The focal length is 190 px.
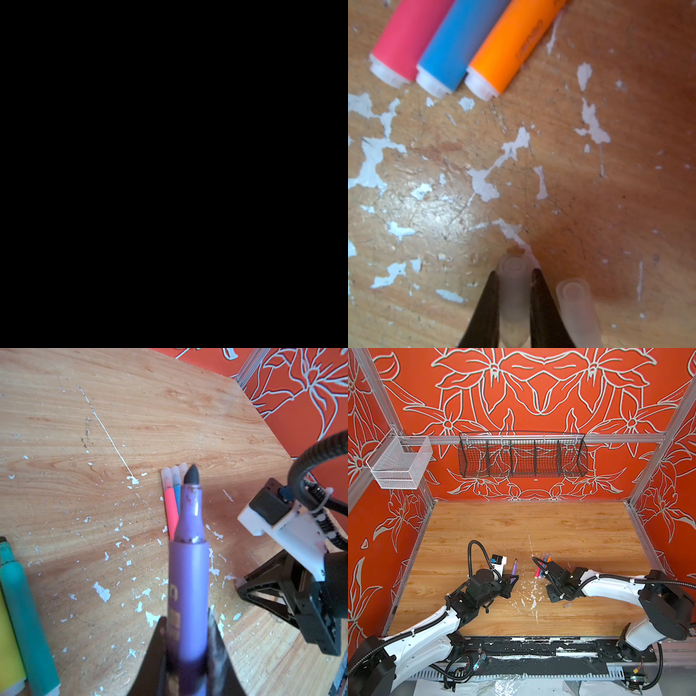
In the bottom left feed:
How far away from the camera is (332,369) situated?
524 millimetres

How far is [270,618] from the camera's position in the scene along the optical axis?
26.9 cm

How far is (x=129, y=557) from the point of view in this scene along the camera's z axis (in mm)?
220

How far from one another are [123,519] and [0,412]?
17.9 centimetres

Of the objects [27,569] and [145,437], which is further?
[145,437]

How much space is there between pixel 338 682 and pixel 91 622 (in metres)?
0.35

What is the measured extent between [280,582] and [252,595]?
6.7 centimetres

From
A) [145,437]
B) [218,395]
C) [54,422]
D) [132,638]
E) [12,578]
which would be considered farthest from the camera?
[218,395]

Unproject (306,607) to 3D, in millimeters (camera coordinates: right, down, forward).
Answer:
(115, 69, 166)

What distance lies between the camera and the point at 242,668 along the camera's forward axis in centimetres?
22.0

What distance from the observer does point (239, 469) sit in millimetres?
414

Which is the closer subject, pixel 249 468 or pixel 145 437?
pixel 145 437

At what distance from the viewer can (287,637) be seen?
10.51 inches

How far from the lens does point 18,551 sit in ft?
0.59

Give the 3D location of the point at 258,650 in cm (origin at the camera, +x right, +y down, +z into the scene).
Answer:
(10.4, 14.6, 23.9)

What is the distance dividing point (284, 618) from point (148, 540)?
0.578ft

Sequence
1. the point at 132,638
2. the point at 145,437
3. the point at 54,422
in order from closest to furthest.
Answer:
the point at 132,638 → the point at 54,422 → the point at 145,437

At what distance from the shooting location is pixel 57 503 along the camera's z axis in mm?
212

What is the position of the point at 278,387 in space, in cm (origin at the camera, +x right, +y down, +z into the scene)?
(36.0, -43.4, 64.3)

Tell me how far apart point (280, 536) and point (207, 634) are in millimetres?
135

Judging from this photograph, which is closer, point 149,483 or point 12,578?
point 12,578

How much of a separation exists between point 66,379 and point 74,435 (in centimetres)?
11.0

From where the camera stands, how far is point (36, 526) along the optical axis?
0.634 feet
